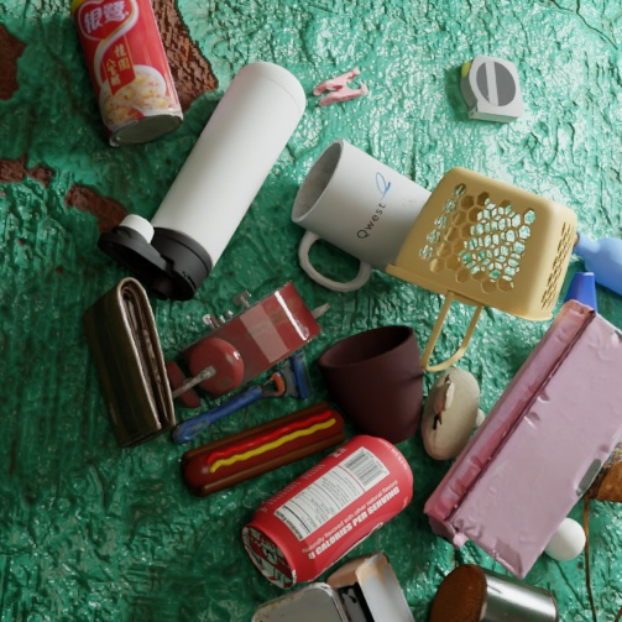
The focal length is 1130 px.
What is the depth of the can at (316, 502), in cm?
94.7
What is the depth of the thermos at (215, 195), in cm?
95.5
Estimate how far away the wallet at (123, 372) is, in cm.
88.4
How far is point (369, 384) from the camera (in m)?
0.956
